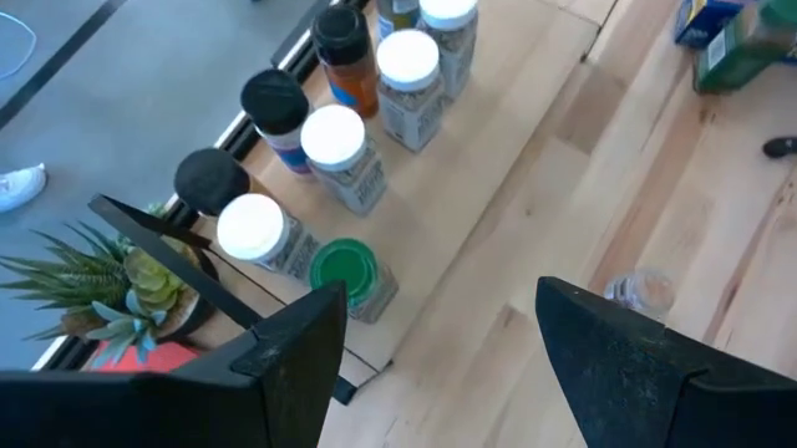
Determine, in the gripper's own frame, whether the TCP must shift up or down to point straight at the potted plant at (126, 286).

down

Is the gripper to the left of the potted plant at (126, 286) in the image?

No.

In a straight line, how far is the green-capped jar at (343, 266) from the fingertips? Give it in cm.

14.7

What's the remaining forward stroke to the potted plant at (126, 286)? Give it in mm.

199

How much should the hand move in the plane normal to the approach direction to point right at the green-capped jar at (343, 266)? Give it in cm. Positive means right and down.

(-4.6, 5.2)

